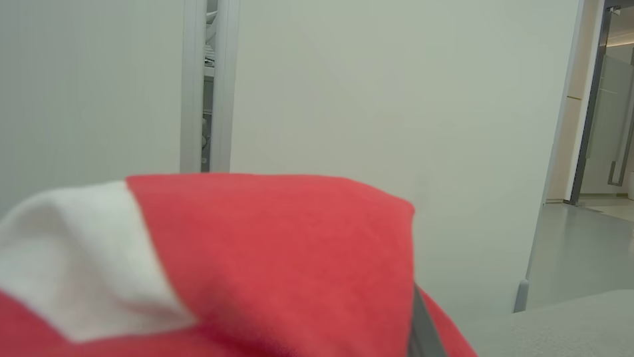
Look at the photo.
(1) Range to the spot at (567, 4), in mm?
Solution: Maybe 835mm.
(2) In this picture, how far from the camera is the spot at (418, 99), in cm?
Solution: Maybe 73.3cm.
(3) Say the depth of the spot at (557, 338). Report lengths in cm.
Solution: About 48.7cm.
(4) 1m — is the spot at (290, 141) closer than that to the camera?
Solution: Yes.
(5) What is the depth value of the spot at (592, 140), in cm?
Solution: Approximately 319.7cm.
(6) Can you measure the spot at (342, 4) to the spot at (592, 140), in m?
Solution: Roughly 3.863m.
